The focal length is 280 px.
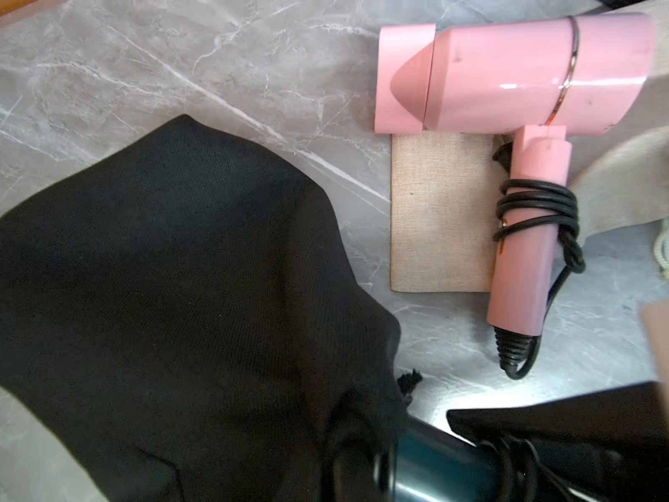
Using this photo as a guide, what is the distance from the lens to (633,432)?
0.093 m

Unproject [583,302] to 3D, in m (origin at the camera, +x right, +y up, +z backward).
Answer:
(0.195, -0.037, -0.225)

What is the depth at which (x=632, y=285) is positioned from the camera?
0.732 feet

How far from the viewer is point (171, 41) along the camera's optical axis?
27.4 cm

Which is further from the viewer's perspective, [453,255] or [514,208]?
[453,255]

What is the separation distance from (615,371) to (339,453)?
26.3 cm

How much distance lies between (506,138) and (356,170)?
0.395 feet

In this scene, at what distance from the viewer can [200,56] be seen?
0.270m

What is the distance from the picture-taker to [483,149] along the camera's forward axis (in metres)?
0.237

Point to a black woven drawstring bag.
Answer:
[153,282]

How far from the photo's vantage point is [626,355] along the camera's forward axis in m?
0.220

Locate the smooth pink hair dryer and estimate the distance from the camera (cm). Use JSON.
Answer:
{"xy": [522, 74], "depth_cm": 17.5}

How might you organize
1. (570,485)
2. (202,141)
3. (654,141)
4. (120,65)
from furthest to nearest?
(120,65)
(202,141)
(654,141)
(570,485)

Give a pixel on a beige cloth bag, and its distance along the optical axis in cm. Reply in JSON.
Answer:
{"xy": [435, 216], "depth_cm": 23.4}

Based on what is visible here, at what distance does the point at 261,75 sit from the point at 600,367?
0.366 metres

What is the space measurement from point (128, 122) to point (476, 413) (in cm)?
35.6

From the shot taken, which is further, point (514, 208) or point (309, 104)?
point (309, 104)

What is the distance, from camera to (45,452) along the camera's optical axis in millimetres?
256

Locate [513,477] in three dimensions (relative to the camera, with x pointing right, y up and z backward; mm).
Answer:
(65, -78, -106)

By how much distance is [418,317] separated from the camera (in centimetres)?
23.6
